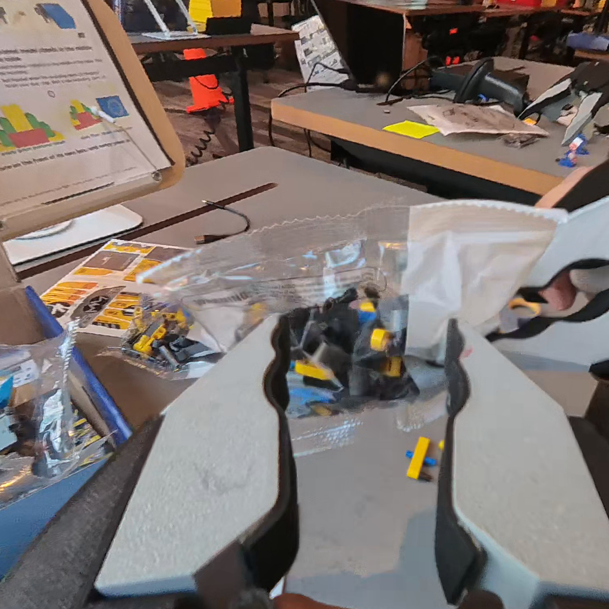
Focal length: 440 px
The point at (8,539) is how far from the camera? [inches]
10.3 inches
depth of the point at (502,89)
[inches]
35.8 inches
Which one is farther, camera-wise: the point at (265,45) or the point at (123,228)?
the point at (265,45)
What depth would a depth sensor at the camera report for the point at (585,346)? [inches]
6.3 inches
